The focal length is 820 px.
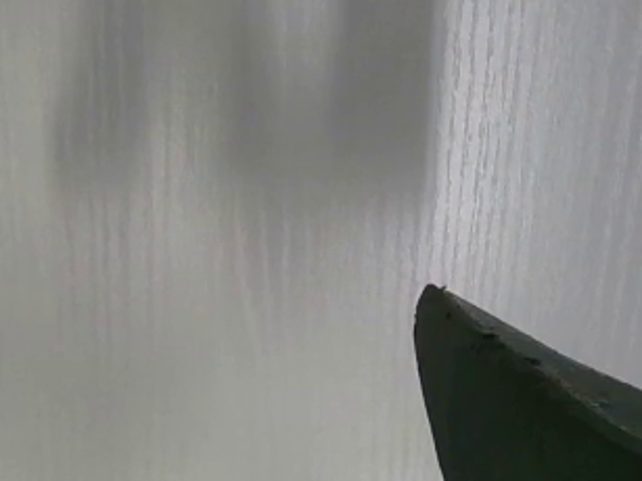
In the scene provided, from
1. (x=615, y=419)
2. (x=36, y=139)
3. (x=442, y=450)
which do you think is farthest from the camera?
(x=36, y=139)

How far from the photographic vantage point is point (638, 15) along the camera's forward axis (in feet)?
0.607

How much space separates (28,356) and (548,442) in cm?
15.0

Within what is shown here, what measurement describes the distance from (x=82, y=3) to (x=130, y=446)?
0.394ft

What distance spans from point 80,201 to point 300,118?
57 millimetres

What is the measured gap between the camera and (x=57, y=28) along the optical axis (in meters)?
0.178

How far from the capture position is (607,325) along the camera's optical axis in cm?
21.4

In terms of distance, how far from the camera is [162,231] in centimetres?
19.9

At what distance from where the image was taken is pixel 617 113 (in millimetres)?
193

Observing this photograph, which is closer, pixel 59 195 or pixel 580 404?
pixel 580 404

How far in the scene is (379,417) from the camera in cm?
22.3

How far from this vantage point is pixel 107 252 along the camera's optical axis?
0.658ft

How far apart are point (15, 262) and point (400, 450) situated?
113 mm

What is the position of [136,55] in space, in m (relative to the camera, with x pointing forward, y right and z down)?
(0.182, -0.042, -0.042)

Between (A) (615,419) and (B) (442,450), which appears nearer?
(A) (615,419)

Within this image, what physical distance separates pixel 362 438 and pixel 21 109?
0.403 feet

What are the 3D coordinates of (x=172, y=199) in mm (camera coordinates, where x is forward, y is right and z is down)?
(196, -36, -10)

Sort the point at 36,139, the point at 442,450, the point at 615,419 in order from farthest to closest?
the point at 36,139 > the point at 442,450 > the point at 615,419

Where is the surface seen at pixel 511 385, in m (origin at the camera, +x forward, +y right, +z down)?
(0.114, 0.025, 0.019)

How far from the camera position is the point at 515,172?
0.647 feet

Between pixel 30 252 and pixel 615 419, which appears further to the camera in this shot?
pixel 30 252

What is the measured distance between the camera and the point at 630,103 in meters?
0.192

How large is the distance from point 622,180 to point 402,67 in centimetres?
5.8
